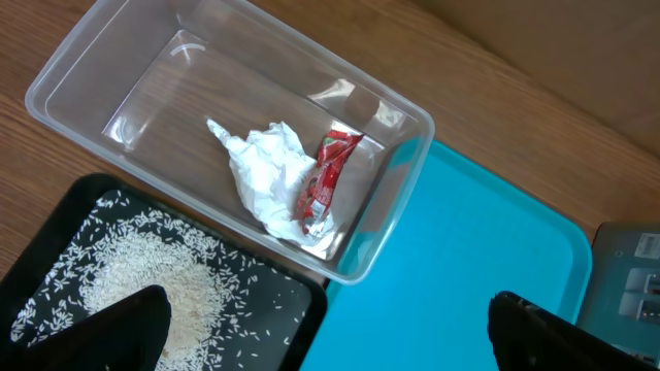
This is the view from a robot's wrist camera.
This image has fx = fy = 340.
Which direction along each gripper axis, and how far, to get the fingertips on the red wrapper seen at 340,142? The TCP reaches the red wrapper seen at 340,142 after a tool-frame translation of 1.0 cm to the right, 5.4 cm down and 30.3 cm forward.
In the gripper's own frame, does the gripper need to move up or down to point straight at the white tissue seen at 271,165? For pointing at the white tissue seen at 271,165, the required vertical shift in the gripper's frame is down.
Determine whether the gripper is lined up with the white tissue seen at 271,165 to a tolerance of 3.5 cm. nope
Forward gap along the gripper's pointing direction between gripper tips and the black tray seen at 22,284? Close to 17.0 cm.
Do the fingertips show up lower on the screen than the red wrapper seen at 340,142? Yep.
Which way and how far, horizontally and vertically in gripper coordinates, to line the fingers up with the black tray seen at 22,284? Aligning the claw with the black tray seen at 22,284 in gripper coordinates takes 29.4 cm to the left and 15.0 cm down.
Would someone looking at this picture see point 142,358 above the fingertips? Nope.
